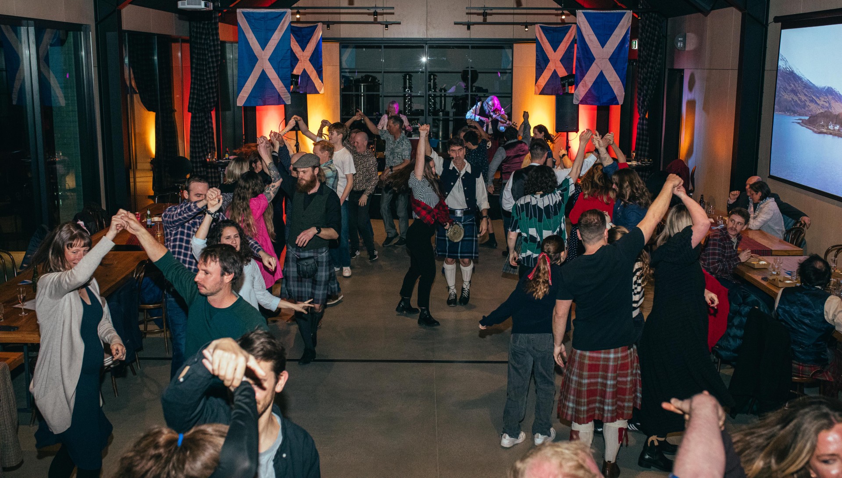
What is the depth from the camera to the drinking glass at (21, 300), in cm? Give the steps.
Opposite edges: (21, 285), (22, 315)
Real size across the view: about 21.3 cm
Size in the image = sqrt((22 - 21)^2 + (315 - 285)^2) = 30 px
Focal length: about 730 px
Distance = focal length * real size / size in the image = 730 * 21.3 / 30 = 518.3 cm
